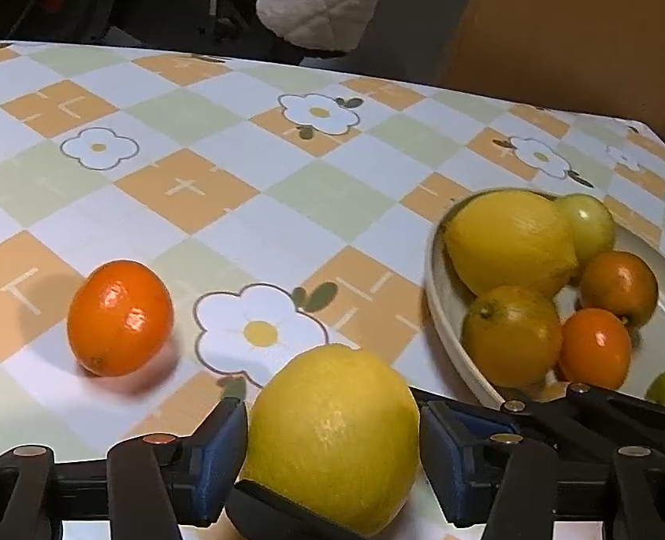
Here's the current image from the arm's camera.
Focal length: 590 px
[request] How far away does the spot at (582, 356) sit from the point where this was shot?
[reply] 0.242 m.
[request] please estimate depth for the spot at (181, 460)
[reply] 0.105 m.
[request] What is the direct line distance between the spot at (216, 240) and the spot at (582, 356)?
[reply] 0.175 m.
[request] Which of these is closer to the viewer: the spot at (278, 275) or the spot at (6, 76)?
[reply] The spot at (278, 275).
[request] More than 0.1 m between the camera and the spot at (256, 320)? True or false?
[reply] True.
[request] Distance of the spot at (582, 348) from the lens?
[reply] 0.243 m.
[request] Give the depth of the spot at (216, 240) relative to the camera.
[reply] 0.274 m.
